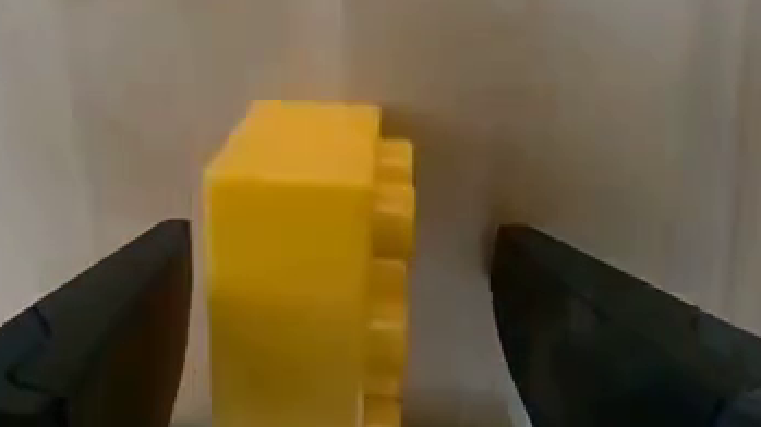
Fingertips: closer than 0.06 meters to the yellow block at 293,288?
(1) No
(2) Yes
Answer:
(2) Yes
